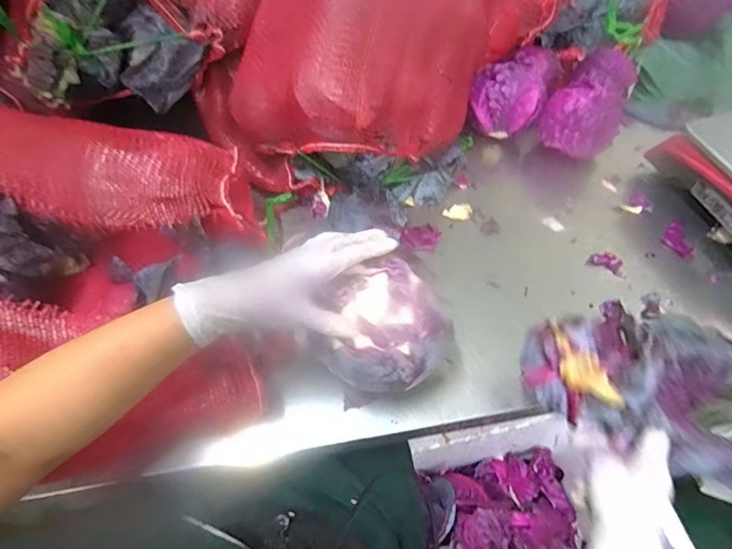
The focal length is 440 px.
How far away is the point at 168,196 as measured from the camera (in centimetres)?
53.5

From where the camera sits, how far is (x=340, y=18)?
1.686ft

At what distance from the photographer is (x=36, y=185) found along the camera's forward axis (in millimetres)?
483

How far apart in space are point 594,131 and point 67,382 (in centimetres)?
74.1

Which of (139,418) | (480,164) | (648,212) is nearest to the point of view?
(139,418)

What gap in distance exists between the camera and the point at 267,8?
61.7 centimetres

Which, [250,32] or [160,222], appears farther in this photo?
[250,32]

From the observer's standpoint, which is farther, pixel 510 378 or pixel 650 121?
pixel 650 121

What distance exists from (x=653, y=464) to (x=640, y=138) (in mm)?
595

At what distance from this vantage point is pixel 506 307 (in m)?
0.583

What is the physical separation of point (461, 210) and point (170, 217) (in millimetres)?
415

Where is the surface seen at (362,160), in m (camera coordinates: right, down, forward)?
(-0.005, -0.162, 0.628)

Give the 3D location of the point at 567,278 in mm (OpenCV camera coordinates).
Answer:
(277, 5, 615)

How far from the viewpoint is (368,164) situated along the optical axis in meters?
0.635

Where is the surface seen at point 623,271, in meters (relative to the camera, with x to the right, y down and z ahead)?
(0.359, -0.005, 0.625)

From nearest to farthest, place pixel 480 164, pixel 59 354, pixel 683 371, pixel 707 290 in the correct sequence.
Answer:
pixel 59 354, pixel 683 371, pixel 707 290, pixel 480 164

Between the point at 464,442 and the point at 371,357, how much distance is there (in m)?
0.368

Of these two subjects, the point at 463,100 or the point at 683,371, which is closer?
the point at 683,371

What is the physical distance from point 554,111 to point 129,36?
629 mm

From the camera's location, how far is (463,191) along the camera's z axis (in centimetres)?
71.1

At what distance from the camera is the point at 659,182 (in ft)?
2.330

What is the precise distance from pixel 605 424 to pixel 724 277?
351 millimetres

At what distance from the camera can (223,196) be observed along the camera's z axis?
555mm
